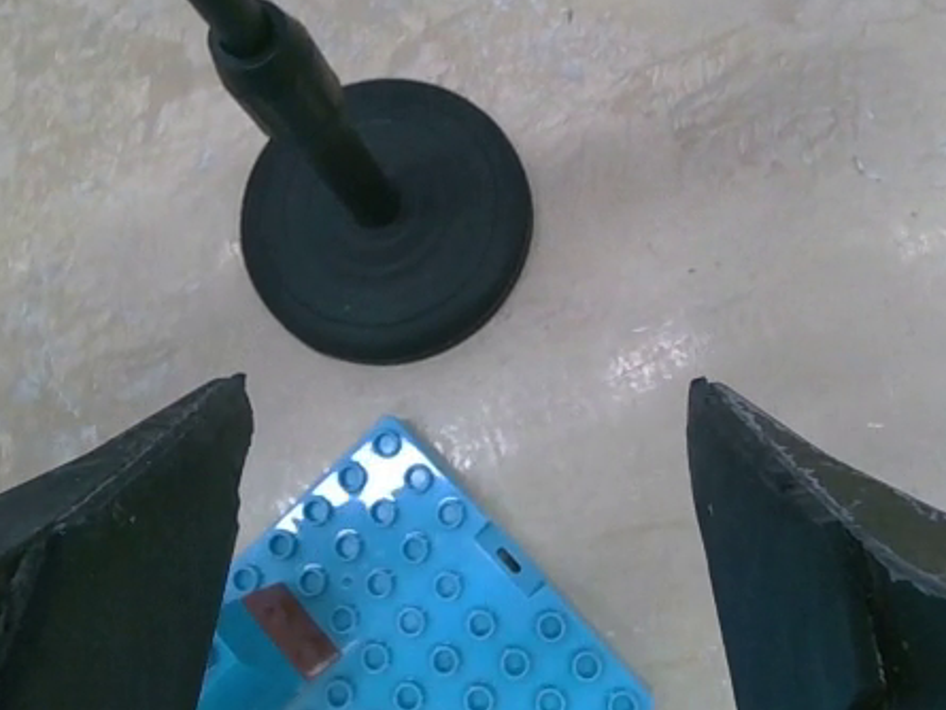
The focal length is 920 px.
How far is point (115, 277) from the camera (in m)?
0.356
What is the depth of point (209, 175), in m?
0.363
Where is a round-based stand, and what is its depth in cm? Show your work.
Pixel: (392, 290)
Edge pixels: (273, 311), (505, 139)
Size in the image = √((505 - 273)² + (311 - 139)²) = 289 px
Actual size ≈ 10.6 cm
Distance = focal length · actual size / size in the image = 920 · 10.6 / 289 = 33.7 cm
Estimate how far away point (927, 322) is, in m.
0.324
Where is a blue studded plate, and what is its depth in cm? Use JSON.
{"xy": [473, 668], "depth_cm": 29.1}
